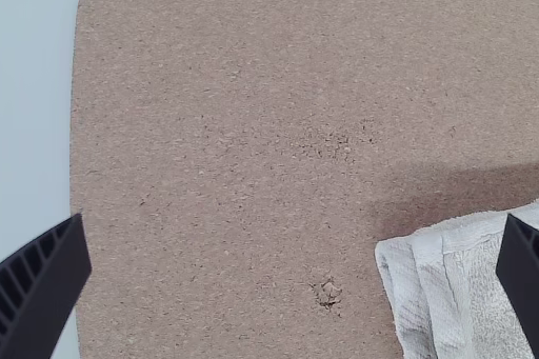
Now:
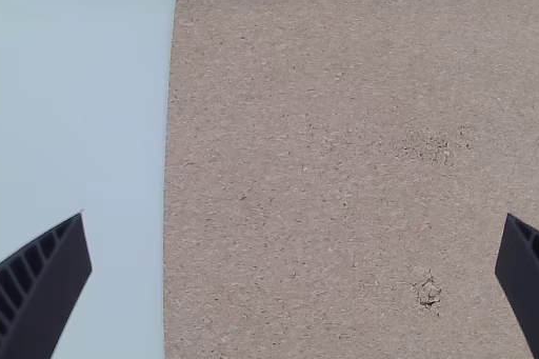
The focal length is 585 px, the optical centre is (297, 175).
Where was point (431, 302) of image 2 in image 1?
[331, 303]
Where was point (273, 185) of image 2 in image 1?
[170, 190]
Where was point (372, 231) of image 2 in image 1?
[268, 232]
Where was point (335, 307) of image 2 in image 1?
[233, 309]
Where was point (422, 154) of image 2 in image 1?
[321, 151]
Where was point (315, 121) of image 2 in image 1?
[210, 123]
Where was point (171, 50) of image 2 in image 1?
[73, 57]
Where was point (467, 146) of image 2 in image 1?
[371, 141]
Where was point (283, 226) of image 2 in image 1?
[181, 231]
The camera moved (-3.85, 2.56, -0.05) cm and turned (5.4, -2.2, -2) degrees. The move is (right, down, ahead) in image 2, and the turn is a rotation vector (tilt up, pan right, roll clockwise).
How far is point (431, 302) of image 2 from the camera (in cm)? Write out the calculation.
Match in image 1: (331, 303)
Lens distortion: too large to triangulate
Depth by eye ≈ 25.8 cm
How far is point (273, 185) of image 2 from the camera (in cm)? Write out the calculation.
Match in image 1: (170, 190)
Lens distortion: small
With the camera's turn undone = (170, 190) rotated by (-5.4, 2.2, 2) degrees = (191, 241)
Disparity in x = 191 - 273 = -82 px
Pixels from centre = 191 - 297 = -106 px
Depth = (focal length * move right - pixels from centre * move ahead) / disparity = (585 * (-3.85) - (-106) * (-0.05)) / (-82) = (-2252.25 - 5.3) / (-82) = -2257.55 / (-82) = 27.5 cm
